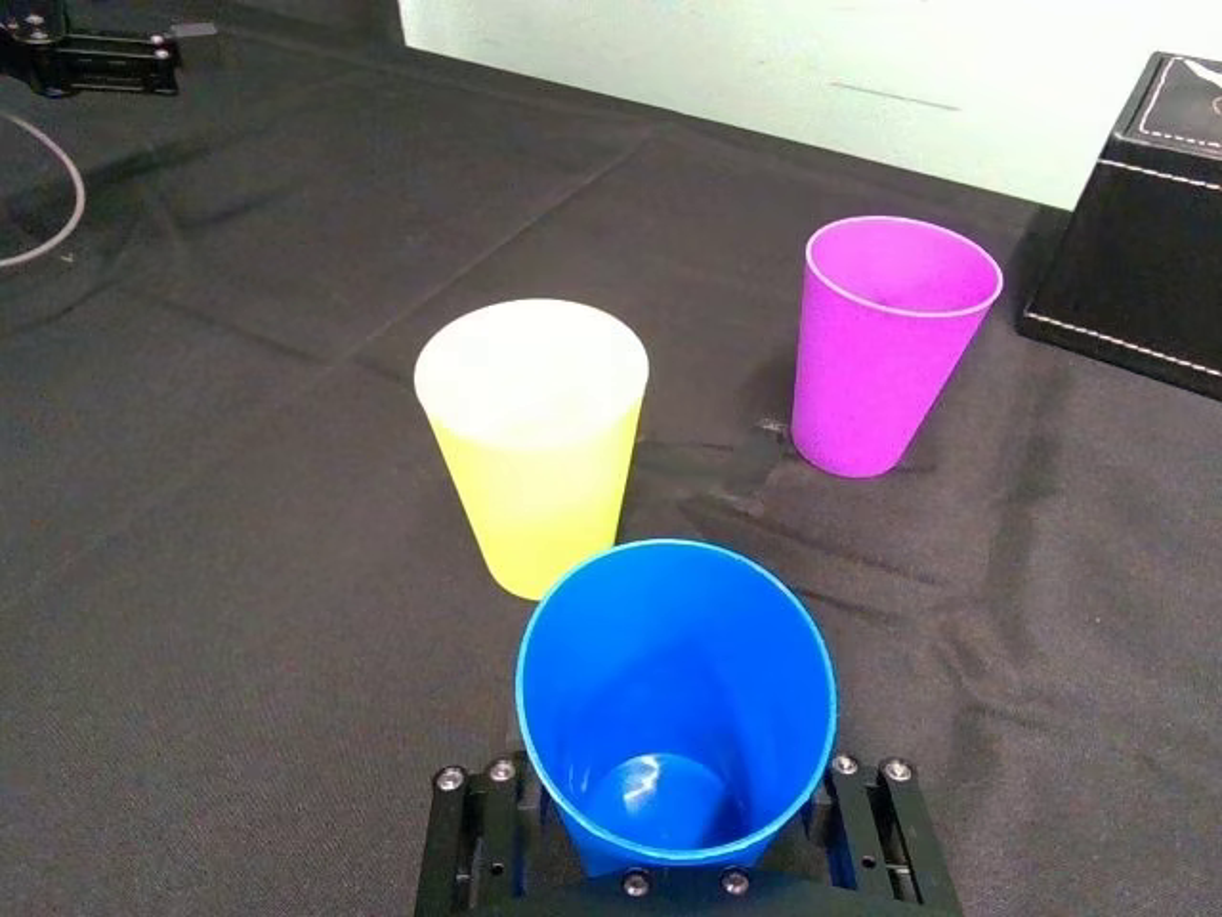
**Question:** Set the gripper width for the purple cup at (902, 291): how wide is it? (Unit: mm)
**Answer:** About 55 millimeters across.

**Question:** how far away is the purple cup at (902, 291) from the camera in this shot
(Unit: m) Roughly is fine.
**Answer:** 0.28 meters.

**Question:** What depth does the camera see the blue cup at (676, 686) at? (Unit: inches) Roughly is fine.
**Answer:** About 7 inches.

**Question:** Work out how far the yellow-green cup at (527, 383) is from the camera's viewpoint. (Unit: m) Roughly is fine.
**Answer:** Somewhere near 0.24 meters.

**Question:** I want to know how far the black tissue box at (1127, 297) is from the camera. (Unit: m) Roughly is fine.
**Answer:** Roughly 0.32 meters.

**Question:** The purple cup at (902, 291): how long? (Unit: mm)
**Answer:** 93 millimeters or so.

